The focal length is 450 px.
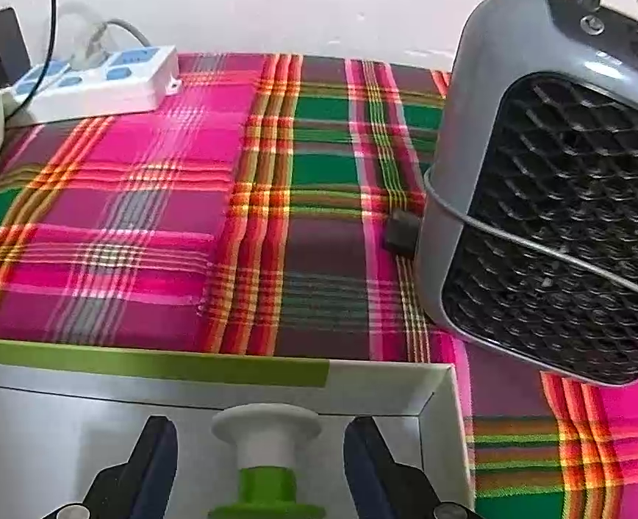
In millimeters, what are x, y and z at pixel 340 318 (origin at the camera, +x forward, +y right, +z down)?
(182, 9, 24)

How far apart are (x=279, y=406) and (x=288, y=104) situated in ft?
0.802

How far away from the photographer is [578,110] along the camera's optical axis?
0.324ft

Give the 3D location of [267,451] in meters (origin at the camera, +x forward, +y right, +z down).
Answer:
(0.111, -0.013, 0.051)

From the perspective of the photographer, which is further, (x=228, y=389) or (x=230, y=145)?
(x=230, y=145)

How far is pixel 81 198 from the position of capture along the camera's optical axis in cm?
22.4

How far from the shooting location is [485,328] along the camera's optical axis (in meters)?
0.153

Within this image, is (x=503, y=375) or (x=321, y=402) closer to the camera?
(x=321, y=402)

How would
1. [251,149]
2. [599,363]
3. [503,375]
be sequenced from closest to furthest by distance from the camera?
[599,363], [503,375], [251,149]

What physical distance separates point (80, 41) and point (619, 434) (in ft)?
1.401

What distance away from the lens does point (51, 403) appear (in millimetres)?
140

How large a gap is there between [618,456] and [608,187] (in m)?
0.112

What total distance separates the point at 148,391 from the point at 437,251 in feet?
0.353

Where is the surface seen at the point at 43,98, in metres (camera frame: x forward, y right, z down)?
(0.278, -0.199, -0.128)

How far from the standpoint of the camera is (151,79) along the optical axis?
11.15 inches

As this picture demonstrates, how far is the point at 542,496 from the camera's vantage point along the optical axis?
0.133 metres

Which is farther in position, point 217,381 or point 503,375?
point 503,375

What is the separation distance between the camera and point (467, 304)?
0.151 meters

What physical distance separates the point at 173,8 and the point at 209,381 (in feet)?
1.270

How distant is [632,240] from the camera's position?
0.112 metres

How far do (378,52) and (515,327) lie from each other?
33.0 centimetres

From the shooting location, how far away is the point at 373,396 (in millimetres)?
138

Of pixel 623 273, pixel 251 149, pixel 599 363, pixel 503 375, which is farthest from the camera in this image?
pixel 251 149
